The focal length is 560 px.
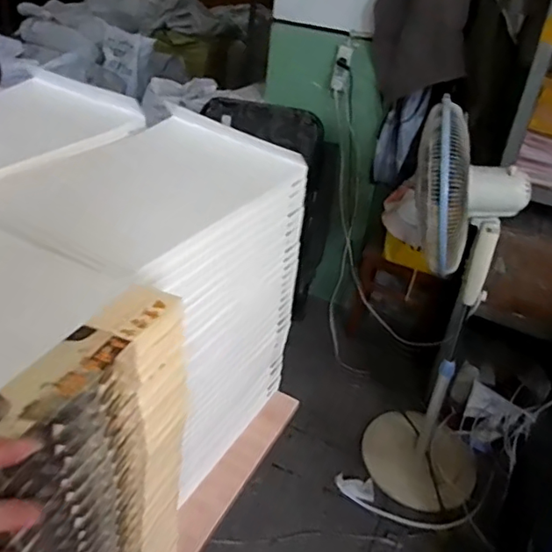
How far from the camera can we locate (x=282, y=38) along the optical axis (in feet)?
6.615

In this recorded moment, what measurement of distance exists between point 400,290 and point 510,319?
0.577 meters

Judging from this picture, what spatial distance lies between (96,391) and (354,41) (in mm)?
1776

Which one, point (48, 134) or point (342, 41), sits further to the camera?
point (342, 41)

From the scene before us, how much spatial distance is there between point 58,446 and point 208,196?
494mm

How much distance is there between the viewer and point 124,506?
1.657ft

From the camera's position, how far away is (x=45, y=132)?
3.075ft

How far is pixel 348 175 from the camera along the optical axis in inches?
82.62

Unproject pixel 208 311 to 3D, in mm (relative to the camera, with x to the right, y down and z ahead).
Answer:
(-88, 45, 733)

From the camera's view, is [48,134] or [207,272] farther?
[48,134]

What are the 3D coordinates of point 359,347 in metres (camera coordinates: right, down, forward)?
(0.343, 0.288, 2.332)

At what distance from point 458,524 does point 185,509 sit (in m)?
1.118

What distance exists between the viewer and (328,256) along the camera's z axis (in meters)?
2.327

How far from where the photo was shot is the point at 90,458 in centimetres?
42.8

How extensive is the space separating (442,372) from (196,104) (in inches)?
57.41

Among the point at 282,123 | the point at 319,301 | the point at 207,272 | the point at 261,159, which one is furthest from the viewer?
the point at 319,301

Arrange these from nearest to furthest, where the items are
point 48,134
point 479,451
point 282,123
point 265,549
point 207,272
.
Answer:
point 207,272 < point 48,134 < point 265,549 < point 479,451 < point 282,123

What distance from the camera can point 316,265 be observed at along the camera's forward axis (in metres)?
2.364

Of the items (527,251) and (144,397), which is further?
(527,251)

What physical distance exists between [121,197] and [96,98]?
27.9 cm

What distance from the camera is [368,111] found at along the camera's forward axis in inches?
77.82

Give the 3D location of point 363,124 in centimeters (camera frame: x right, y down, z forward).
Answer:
(32.3, -56.0, 200.6)

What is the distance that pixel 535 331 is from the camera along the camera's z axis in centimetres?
179.6
